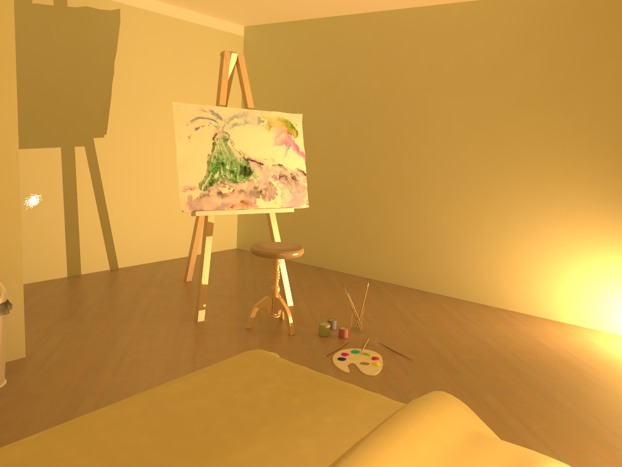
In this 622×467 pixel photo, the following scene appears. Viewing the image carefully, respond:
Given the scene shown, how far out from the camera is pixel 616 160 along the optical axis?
12.3ft

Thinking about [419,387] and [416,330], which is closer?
[419,387]

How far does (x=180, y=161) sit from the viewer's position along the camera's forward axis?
352cm

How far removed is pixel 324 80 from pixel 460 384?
3285 mm

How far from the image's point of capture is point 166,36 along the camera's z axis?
497cm

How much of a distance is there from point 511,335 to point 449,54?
7.48 ft

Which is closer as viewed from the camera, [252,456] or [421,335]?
[252,456]

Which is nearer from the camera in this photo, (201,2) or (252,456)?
(252,456)

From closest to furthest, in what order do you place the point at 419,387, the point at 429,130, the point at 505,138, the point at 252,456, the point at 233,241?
the point at 252,456 → the point at 419,387 → the point at 505,138 → the point at 429,130 → the point at 233,241

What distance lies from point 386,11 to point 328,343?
3.00 metres

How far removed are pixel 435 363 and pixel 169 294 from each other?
2143 mm

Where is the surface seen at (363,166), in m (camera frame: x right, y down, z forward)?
(0.49, -0.62, 5.00)

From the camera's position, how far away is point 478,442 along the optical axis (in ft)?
5.01

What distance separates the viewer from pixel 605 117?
3.77m

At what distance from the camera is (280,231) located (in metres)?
5.69

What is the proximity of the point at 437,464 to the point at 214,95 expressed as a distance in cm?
478

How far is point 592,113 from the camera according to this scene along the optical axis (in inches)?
150

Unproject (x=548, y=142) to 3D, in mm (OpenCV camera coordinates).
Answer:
(1768, -677, 4014)

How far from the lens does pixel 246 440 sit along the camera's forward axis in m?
1.46

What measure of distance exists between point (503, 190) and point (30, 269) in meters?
3.80

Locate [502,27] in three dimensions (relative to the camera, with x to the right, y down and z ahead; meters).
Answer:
(1.46, -1.58, 4.13)

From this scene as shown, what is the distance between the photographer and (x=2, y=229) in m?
2.72

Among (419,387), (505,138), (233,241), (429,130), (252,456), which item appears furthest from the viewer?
(233,241)
